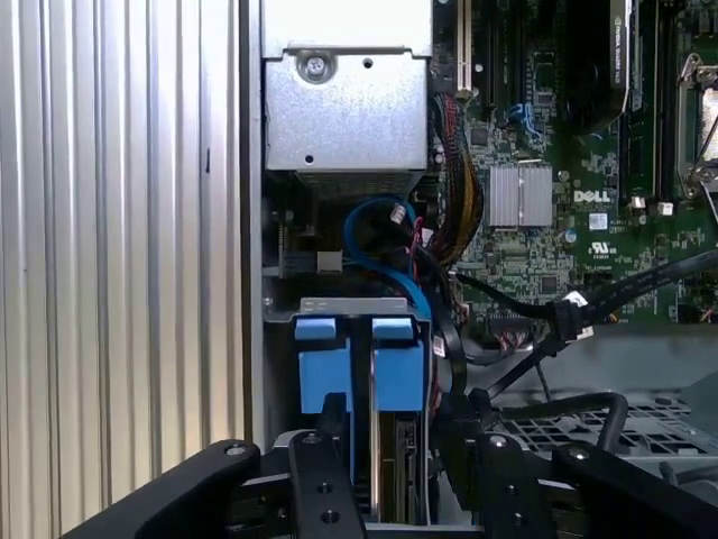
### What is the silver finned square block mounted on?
The green circuit board

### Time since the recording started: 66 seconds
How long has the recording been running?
The recording has been running for 66 seconds.

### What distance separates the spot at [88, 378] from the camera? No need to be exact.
Estimated at 34 cm.

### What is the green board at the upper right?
A computer motherboard

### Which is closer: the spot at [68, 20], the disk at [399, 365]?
The disk at [399, 365] is closer to the camera.

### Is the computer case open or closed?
The computer case is open.

